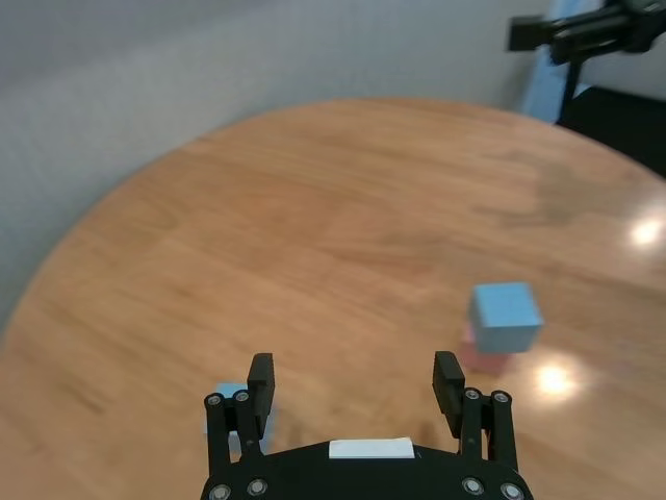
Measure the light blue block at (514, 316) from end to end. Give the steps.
Real size ~ 3.9 cm
Opposite edges: (470, 319), (540, 315)
Apparent size = sqrt((540 - 470)**2 + (319 - 315)**2) = 70 px
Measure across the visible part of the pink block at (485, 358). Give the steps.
Real size ~ 3.2 cm
Opposite edges: (461, 343), (504, 370)
Apparent size = sqrt((504 - 461)**2 + (370 - 343)**2) = 51 px
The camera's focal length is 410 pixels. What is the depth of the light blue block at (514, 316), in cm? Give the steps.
Distance from the camera = focal length * real size / apparent size = 410 * 3.9 / 70 = 22.8 cm
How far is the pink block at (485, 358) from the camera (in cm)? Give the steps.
Distance from the camera = focal length * real size / apparent size = 410 * 3.2 / 51 = 25.7 cm
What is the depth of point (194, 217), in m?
0.41
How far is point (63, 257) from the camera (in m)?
0.38
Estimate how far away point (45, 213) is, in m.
0.43
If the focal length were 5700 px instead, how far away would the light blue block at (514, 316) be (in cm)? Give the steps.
Distance from the camera = focal length * real size / apparent size = 5700 * 3.9 / 70 = 317.6 cm
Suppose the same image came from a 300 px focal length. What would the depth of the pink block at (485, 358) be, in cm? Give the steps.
Distance from the camera = focal length * real size / apparent size = 300 * 3.2 / 51 = 18.8 cm
